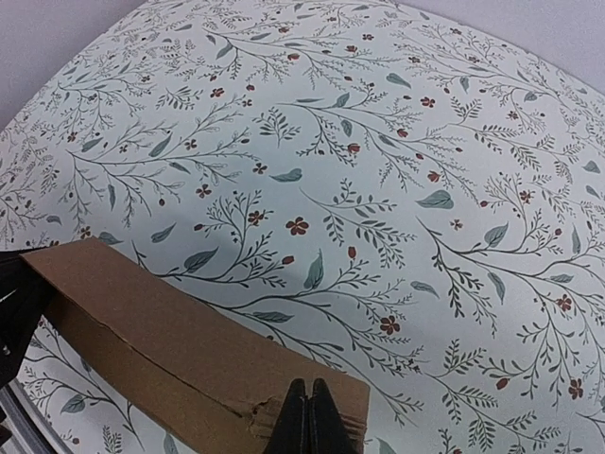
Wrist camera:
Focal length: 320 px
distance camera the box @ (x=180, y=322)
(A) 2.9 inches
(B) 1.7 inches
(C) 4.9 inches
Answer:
C
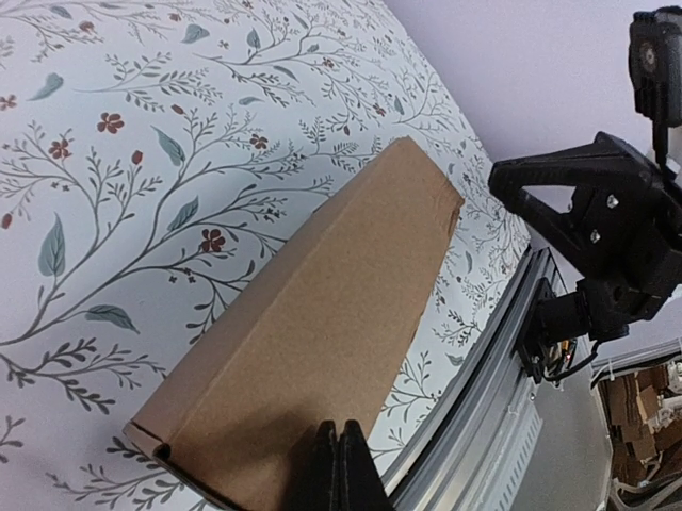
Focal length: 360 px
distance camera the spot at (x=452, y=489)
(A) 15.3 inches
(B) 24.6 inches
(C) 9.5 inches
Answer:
C
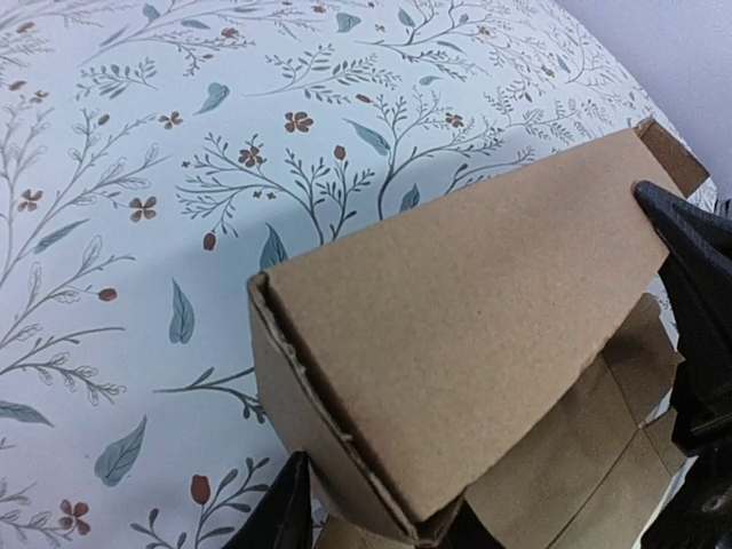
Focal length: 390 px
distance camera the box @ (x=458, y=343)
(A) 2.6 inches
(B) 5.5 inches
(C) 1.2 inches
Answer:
A
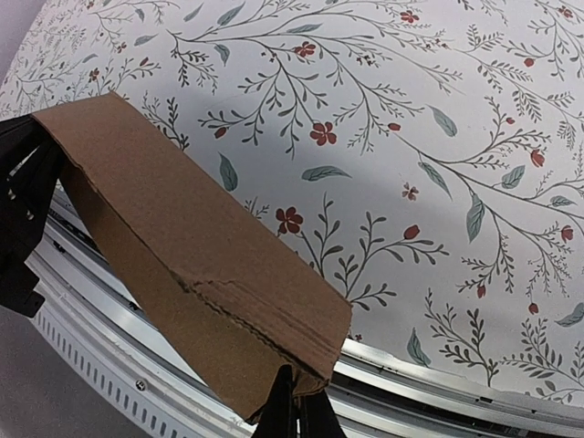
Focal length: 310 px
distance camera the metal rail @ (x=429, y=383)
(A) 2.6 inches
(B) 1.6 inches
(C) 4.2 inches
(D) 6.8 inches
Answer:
D
